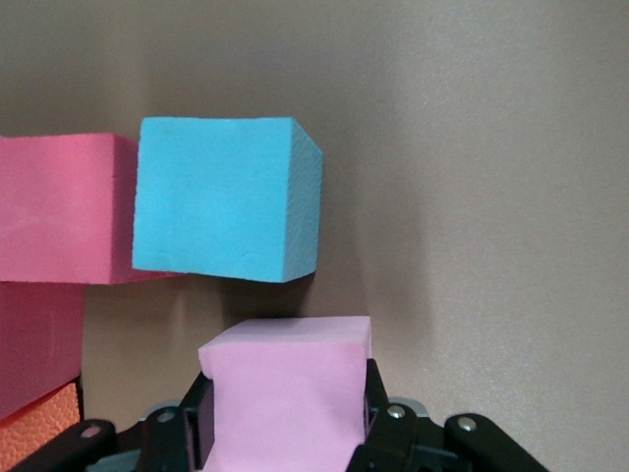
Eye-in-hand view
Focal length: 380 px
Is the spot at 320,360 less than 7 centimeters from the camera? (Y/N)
N
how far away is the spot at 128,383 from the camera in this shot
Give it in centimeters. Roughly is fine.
21
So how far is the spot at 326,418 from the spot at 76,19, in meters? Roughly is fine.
0.26
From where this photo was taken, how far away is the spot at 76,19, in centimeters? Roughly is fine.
22
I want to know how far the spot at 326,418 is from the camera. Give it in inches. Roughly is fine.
5
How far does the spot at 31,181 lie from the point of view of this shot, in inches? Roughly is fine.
6
